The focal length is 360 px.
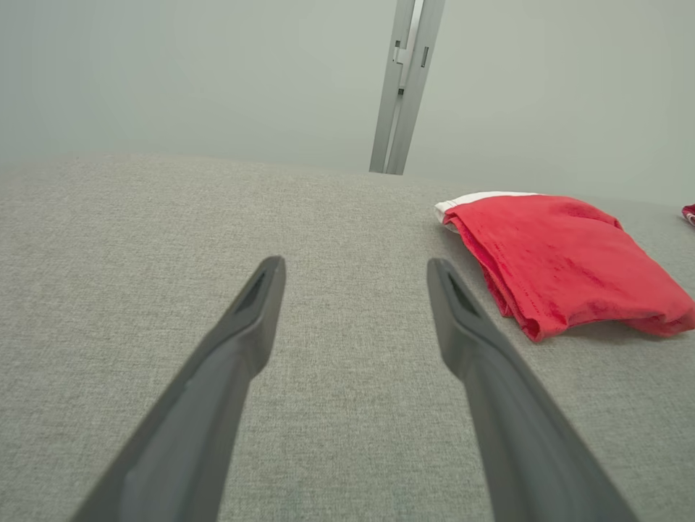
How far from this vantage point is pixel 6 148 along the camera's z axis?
698 mm

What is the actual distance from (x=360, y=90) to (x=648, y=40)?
1.875 ft

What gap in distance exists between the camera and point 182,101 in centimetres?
67.2

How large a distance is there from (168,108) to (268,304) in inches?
29.52

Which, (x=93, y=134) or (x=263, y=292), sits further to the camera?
(x=93, y=134)

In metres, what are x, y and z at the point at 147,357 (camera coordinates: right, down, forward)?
(-0.115, 0.056, 0.202)

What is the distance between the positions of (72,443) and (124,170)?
31.0cm

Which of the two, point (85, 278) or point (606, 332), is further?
point (606, 332)

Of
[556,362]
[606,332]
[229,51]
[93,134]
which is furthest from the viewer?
[93,134]

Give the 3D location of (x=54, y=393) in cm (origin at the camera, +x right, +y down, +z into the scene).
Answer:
(-15.3, 6.9, 17.9)

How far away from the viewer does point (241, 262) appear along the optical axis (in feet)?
0.89

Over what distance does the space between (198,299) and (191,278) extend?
23 millimetres

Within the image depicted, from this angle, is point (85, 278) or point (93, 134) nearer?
point (85, 278)

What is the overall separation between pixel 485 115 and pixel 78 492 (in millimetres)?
808

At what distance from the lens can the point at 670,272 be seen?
0.35 m

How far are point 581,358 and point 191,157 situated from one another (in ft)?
1.48

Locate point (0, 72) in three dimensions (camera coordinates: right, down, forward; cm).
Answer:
(-65.2, -35.4, 61.1)

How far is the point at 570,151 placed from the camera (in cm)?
78.1

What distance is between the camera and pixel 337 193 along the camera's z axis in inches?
15.23

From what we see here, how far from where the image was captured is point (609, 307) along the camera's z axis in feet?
0.78

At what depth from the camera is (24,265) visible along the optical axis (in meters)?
0.24

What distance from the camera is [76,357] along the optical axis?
19.6 centimetres

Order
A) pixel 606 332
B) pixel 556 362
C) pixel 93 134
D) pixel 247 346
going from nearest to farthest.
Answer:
1. pixel 247 346
2. pixel 556 362
3. pixel 606 332
4. pixel 93 134
